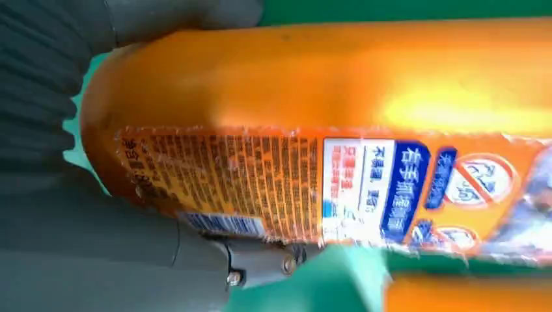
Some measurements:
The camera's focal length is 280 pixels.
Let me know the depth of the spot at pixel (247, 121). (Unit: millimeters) 77 millimeters
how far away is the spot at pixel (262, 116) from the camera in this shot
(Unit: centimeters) 7.5 centimeters
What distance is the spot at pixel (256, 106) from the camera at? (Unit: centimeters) 7.6 centimeters
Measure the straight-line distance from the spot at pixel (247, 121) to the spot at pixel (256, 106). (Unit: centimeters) 0.5 centimeters
